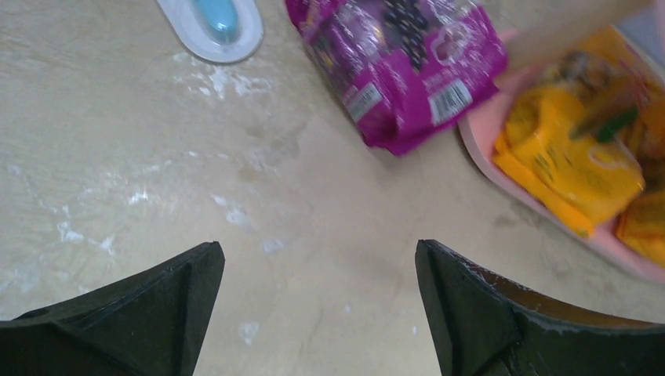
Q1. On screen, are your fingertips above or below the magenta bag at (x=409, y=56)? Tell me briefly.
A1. In the picture, the fingertips are below the magenta bag at (x=409, y=56).

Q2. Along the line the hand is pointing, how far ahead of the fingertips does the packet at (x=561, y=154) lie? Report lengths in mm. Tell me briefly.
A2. Still 142 millimetres.

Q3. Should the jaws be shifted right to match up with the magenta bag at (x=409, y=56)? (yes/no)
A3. Yes.

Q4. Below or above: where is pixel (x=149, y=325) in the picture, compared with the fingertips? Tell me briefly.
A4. Pixel (x=149, y=325) appears below the fingertips in the picture.

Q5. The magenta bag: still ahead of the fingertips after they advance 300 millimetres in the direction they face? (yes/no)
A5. No.

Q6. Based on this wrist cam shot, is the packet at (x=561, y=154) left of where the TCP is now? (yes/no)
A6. No.

